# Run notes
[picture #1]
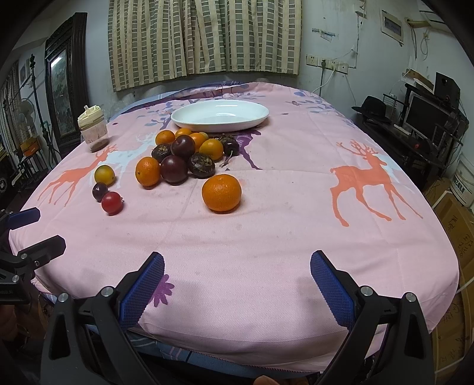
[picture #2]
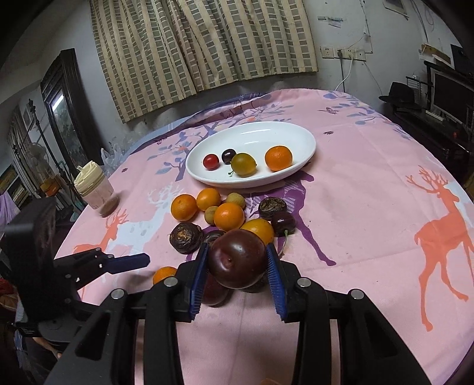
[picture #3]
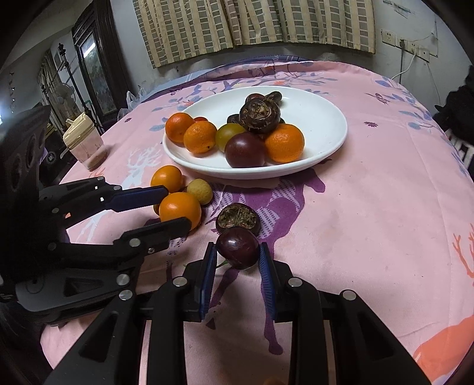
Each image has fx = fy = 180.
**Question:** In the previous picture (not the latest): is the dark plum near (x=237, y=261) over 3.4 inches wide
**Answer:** no

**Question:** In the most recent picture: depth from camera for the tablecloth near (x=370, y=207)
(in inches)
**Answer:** Relative to the camera, the tablecloth near (x=370, y=207) sits at a depth of 5.5 inches.

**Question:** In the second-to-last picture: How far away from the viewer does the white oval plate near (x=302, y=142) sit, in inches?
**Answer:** The white oval plate near (x=302, y=142) is at a depth of 13.3 inches.

